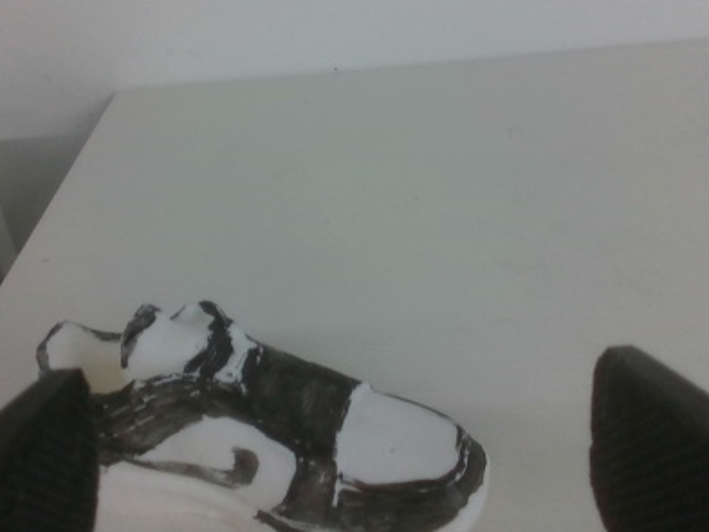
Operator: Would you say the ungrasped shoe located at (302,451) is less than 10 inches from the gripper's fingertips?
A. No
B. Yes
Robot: B
